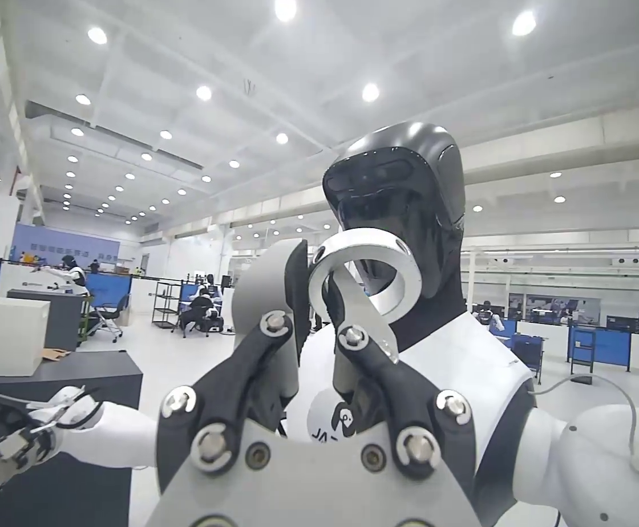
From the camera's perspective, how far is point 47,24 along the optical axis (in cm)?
348.0

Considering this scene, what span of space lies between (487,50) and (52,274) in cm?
678.9

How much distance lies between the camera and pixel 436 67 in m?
3.911

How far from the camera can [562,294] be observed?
6229mm

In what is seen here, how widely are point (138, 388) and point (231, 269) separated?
676.7cm

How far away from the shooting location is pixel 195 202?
7851 mm

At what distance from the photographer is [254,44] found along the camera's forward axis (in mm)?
3848

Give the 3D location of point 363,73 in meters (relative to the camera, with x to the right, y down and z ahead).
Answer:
(0.672, -2.931, 4.147)

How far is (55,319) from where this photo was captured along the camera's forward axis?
8.270 ft

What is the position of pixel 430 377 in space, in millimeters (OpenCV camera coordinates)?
(118, 121, 286)

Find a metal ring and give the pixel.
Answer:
(369, 242)

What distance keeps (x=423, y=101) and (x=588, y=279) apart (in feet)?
18.637

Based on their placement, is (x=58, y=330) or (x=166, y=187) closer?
(x=58, y=330)

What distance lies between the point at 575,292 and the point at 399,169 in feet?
27.328

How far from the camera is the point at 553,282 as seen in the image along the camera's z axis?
6.371 m

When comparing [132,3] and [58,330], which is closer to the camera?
[58,330]

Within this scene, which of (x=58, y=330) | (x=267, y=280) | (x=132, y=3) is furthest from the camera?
(x=132, y=3)

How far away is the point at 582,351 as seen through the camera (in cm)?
459.4
